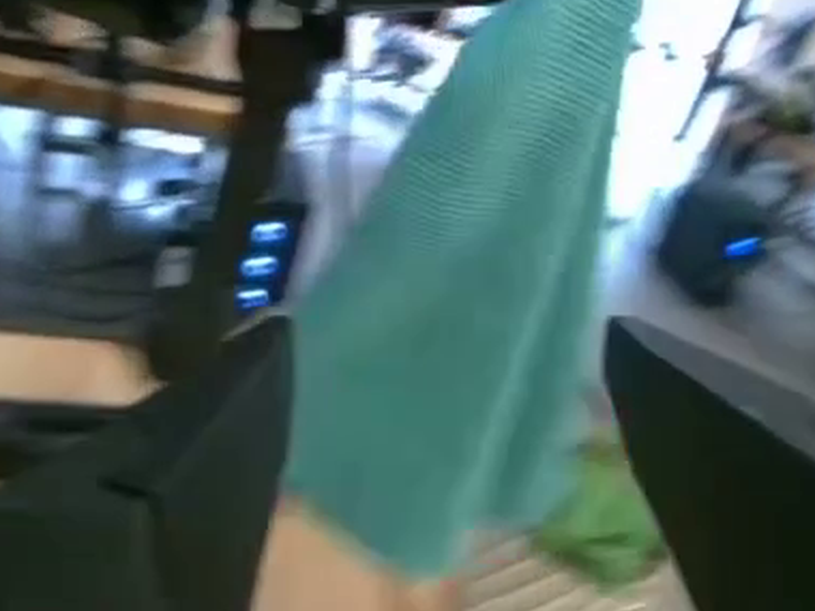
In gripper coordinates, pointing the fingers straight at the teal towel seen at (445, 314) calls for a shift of 0.1 centimetres right and 3.4 centimetres down.
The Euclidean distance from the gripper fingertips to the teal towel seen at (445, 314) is 8.2 centimetres.
